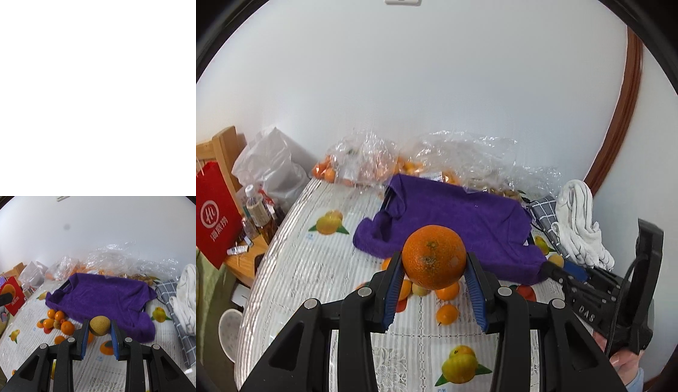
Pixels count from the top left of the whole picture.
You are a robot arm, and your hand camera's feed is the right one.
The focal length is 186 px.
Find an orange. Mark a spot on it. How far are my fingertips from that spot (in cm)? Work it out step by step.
Where the fingertips would meet: pixel (433, 258), depth ≈ 13.1 cm
Orange: pixel (434, 256), depth ≈ 10.1 cm
Ahead = object depth − fingertip depth = 10.1 − 13.1 = -3.0 cm
Right of the fingertips ≈ 0.0 cm
Down from the fingertips ≈ -0.9 cm
Total distance = √(ahead² + right² + down²) = √((-3.0)² + 0.0² + (-0.9)²) = 3.1 cm
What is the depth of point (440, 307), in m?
0.262
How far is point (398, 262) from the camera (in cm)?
10.5
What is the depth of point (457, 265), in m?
0.104
